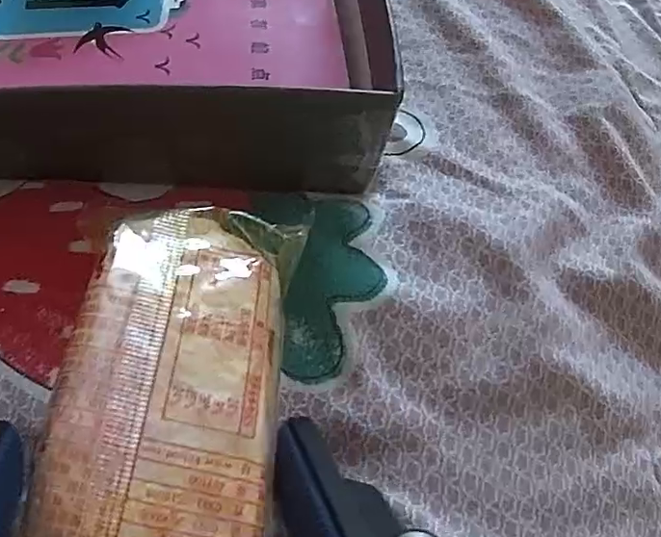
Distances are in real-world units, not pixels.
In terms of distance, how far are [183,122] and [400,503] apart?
10.0 cm

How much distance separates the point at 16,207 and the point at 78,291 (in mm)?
34

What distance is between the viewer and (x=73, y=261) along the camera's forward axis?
13.5cm

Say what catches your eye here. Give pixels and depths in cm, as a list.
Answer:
- pink printed floor (219, 26): 18.3 cm

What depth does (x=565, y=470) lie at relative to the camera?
12.6 centimetres

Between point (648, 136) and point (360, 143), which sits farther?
point (648, 136)

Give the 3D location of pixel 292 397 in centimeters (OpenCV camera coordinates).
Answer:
(-0.8, 2.8, 12.6)

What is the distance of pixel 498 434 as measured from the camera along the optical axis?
12.8 cm

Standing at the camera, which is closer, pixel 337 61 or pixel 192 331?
pixel 192 331

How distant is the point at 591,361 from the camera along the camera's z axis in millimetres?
142

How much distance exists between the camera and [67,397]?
90mm

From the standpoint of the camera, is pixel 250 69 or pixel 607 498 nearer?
pixel 607 498

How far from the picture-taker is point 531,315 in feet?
0.480

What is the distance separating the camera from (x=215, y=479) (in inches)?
3.48

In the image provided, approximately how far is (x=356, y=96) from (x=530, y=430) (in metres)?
0.087

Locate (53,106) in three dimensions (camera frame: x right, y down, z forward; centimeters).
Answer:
(-6.5, -4.0, 12.7)

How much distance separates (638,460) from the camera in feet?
0.426

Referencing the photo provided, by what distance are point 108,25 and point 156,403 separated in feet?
0.466
